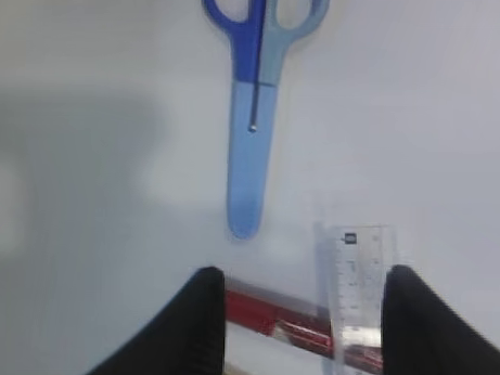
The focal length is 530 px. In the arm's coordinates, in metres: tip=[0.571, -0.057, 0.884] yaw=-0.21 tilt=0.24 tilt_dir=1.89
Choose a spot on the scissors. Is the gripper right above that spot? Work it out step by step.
Scissors: pixel (260, 42)
Where the gripper would land: (332, 191)
Gap right in the image: about -0.030 m
Gap up in the image: about 0.064 m
Image right, in the arm's axes = (cos(yaw), sin(yaw)) = (cos(-0.21), sin(-0.21)) = (0.978, -0.208)
Image up, in the arm's axes = (-sin(yaw), cos(yaw)) = (0.208, 0.978)
Move = gap right * image right + gap up * image up = -0.030 * (0.978, -0.208) + 0.064 * (0.208, 0.978) = (-0.016, 0.069) m
Goal = tip + move = (0.571, -0.057) + (-0.016, 0.069) = (0.555, 0.012) m
Length of the move = sqrt((-0.016)^2 + 0.069^2) = 0.071 m
Lined up (within 0.02 m)? 0.071 >= 0.02, so no
